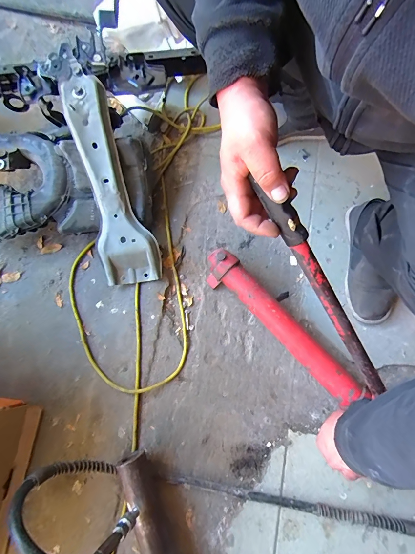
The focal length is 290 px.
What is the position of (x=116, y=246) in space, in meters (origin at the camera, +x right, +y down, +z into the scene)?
(-0.197, -0.065, 0.637)

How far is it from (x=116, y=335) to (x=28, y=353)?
0.201 meters

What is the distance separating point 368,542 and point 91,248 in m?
0.827

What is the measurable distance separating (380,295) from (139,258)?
0.523 m

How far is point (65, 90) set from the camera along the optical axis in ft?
1.863

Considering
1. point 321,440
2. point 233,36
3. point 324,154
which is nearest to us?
point 233,36

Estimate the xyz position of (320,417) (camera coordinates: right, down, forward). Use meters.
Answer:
(0.236, 0.294, 0.613)

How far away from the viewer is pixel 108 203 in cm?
61.9

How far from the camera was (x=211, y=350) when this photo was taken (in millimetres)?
646

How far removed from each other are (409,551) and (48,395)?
76.4cm

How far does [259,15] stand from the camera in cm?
29.5

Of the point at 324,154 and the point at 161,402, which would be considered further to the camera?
the point at 324,154

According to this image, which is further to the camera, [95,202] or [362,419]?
[95,202]

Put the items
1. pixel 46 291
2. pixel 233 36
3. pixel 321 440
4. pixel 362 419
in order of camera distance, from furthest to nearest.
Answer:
pixel 46 291 > pixel 321 440 > pixel 362 419 > pixel 233 36

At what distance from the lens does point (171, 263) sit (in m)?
0.703

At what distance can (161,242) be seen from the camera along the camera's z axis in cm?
71.4

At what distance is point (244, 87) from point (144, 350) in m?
0.519

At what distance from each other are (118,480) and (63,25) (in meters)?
1.249

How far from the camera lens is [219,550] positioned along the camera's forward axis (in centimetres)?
54.9

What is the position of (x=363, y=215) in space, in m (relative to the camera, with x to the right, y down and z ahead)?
(0.340, -0.134, 0.638)

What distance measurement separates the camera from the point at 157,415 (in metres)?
0.610

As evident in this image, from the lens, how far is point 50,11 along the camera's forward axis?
2.990 feet
